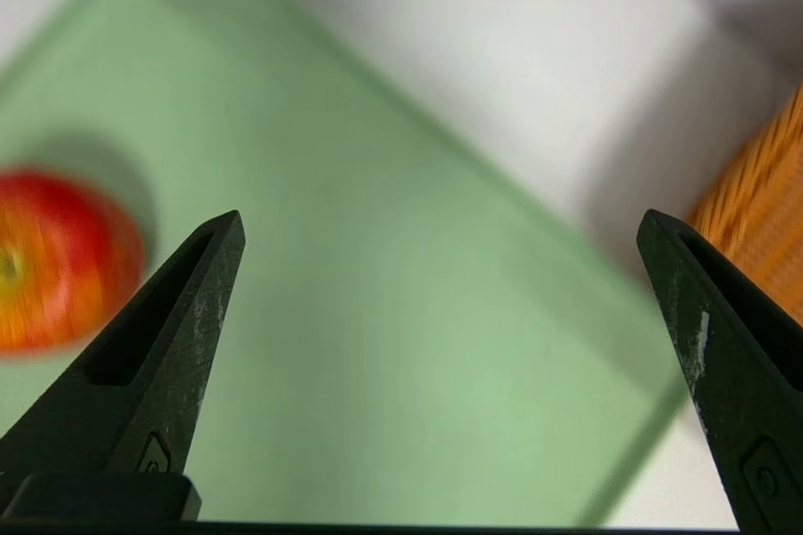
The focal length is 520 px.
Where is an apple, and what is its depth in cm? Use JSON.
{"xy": [27, 249], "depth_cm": 19.5}
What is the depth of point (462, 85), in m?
0.295
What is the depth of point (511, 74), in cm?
30.1
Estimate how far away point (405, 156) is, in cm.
28.4
